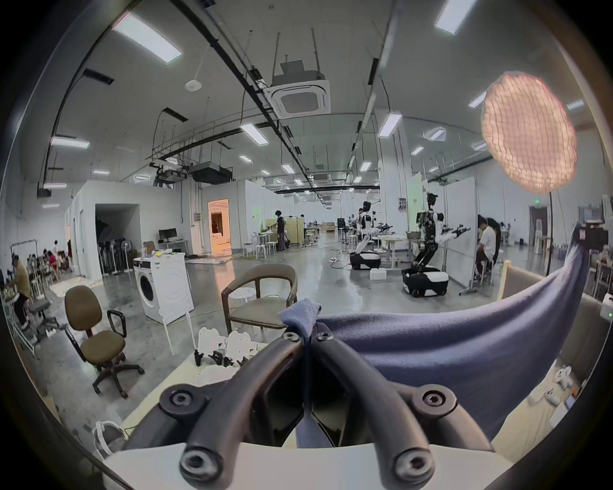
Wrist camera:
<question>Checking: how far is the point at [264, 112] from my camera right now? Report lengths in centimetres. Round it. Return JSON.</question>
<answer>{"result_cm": 319}</answer>
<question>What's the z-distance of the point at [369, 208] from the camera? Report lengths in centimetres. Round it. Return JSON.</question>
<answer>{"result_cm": 395}</answer>
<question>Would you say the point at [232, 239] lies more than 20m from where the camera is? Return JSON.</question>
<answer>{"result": false}</answer>
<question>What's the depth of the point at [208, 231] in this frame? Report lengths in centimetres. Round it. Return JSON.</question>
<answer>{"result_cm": 681}</answer>
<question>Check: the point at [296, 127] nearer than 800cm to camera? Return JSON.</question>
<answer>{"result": true}</answer>
